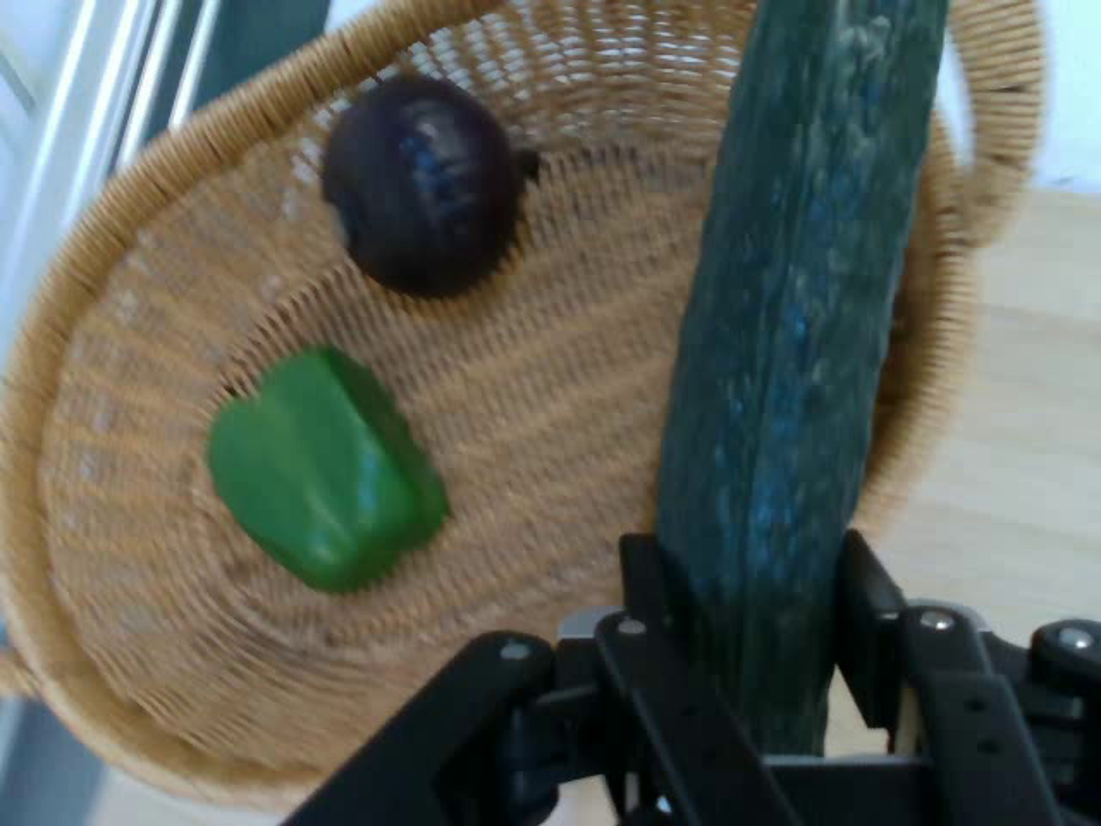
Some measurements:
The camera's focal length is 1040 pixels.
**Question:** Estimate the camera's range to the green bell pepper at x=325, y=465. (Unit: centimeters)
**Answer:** 35.7 centimeters

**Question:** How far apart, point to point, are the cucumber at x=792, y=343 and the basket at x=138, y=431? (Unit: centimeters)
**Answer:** 34.9 centimeters

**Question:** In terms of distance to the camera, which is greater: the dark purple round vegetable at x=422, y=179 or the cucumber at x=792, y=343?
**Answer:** The dark purple round vegetable

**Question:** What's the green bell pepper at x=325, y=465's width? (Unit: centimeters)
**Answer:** 7.2 centimeters

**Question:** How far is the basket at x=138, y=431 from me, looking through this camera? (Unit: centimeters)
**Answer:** 43.7 centimeters

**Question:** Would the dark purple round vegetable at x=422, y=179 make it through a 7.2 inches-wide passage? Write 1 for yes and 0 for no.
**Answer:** 1

